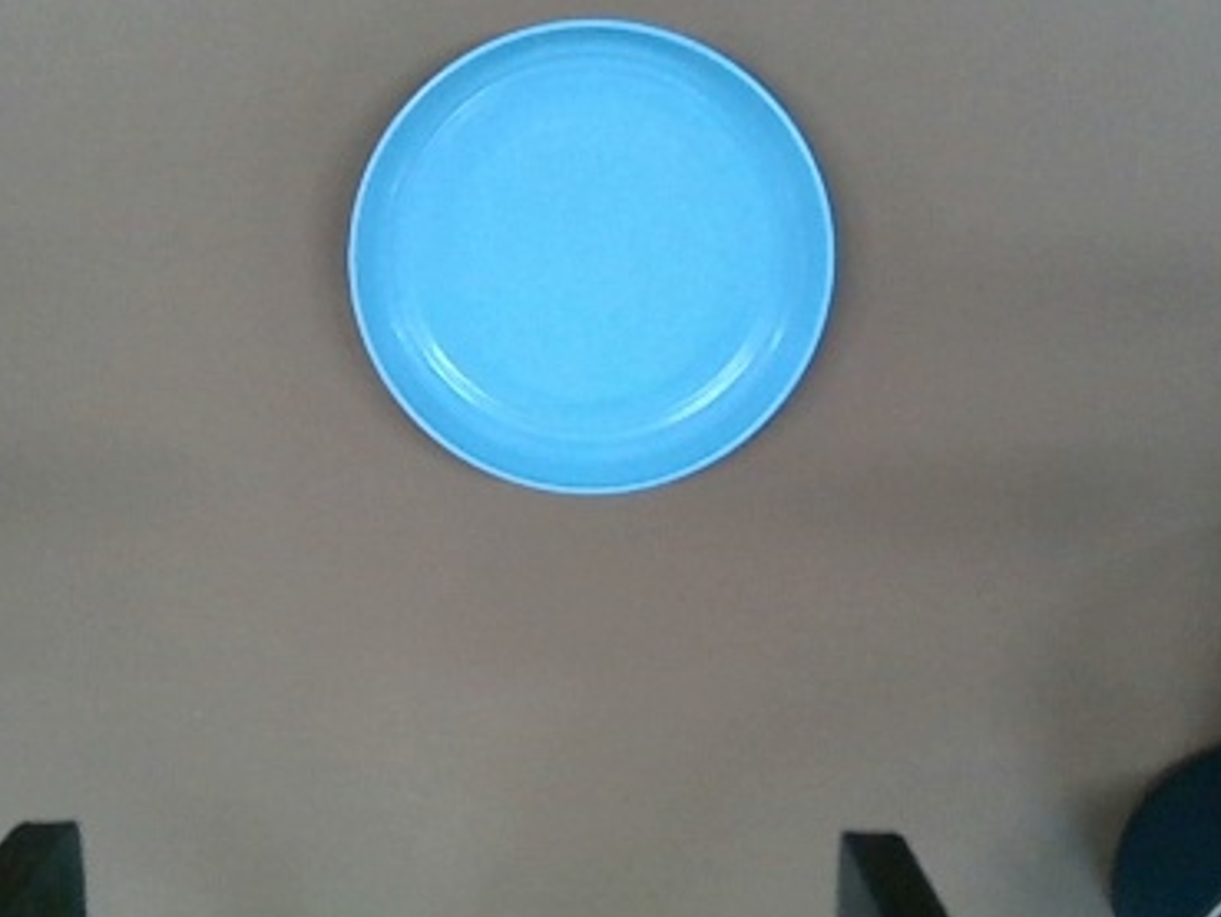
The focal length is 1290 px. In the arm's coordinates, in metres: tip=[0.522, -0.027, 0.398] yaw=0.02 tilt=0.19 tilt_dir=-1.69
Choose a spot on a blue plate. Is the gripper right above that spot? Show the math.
Blue plate: pixel (590, 226)
Where the gripper would land: (545, 257)
Offset right in the picture ≈ 0.019 m
Offset up in the picture ≈ 0.013 m
Picture right, in the arm's axes = (cos(yaw), sin(yaw)) = (cos(0.02), sin(0.02)) = (1.000, 0.020)
Picture up, in the arm's axes = (-sin(yaw), cos(yaw)) = (-0.020, 1.000)
Move = offset right * picture right + offset up * picture up = 0.019 * (1.000, 0.020) + 0.013 * (-0.020, 1.000) = (0.019, 0.013) m
Goal = tip + move = (0.522, -0.027) + (0.019, 0.013) = (0.541, -0.014) m
Distance to move = sqrt(0.019^2 + 0.013^2) = 0.023 m
Lined up (within 0.02 m)? 0.023 >= 0.02, so no
